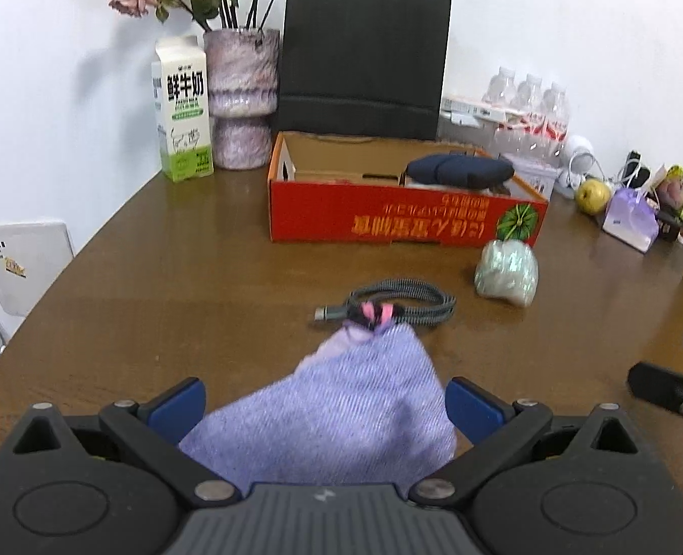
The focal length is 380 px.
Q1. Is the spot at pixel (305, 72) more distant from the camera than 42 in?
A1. nope

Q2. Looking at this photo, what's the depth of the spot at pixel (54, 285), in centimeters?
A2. 30.9 cm

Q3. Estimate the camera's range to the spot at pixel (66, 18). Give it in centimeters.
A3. 47.5 cm

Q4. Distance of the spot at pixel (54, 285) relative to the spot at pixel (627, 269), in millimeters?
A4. 732 mm

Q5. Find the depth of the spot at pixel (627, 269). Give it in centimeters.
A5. 43.7 cm

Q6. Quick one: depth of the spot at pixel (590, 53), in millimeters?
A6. 558 mm

